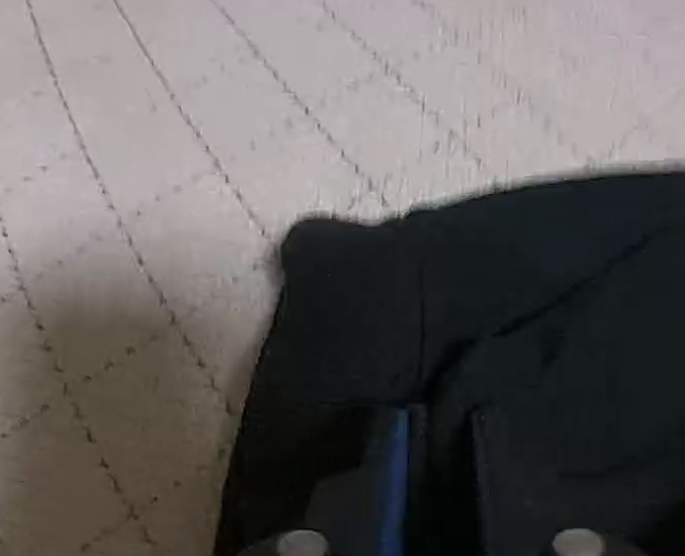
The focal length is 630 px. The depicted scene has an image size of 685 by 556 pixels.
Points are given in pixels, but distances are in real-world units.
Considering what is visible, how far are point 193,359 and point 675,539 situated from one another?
124 mm

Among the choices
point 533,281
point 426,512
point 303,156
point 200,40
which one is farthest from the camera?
point 200,40

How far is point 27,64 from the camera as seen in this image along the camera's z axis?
0.688ft

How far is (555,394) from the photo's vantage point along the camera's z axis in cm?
14.1

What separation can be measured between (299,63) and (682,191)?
0.138 meters

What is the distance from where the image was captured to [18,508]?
0.434 feet

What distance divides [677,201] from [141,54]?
0.631ft

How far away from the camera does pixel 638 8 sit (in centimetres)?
24.5

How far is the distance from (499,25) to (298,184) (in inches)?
4.45

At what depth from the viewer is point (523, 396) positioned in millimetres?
140

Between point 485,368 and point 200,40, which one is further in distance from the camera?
point 200,40

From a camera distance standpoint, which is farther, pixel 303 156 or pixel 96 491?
pixel 303 156

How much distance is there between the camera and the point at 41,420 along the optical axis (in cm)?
14.5

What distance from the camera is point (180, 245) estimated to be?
173mm

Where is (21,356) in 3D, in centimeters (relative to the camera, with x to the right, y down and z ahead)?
(-8.7, 2.1, 15.3)

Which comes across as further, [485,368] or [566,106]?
[566,106]

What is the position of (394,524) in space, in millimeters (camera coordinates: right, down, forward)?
(7, 36, 85)

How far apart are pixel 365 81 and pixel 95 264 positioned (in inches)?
4.25

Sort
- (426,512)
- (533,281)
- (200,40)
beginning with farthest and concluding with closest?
(200,40), (533,281), (426,512)

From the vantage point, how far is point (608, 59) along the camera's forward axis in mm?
223

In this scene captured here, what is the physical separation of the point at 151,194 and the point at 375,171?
0.224 ft

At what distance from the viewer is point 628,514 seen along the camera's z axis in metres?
0.126

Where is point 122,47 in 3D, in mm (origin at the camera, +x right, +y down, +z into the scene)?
(-85, -85, 215)
